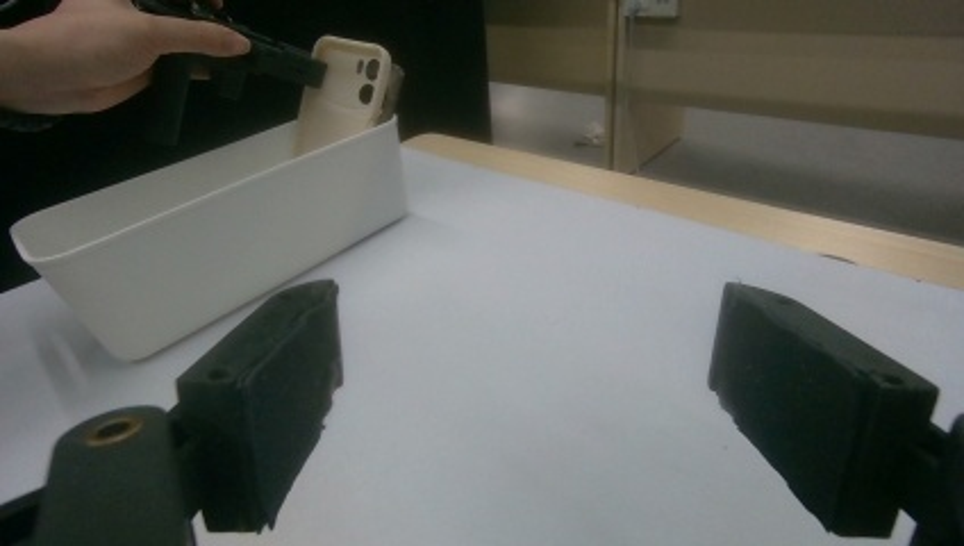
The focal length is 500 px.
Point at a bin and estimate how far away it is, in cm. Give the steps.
Location: (228, 249)
Endpoints: (61, 295), (400, 174)
Apparent span = √((400 − 61)² + (295 − 174)²) = 360 px
Actual span ≈ 25.2 cm
Depth = focal length × actual span ÷ apparent span = 500 × 25.2 ÷ 360 = 35.0 cm
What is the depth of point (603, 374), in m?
0.290
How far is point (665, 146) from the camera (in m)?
2.172
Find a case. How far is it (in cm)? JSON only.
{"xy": [342, 92], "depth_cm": 43.8}
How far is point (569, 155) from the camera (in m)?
2.251
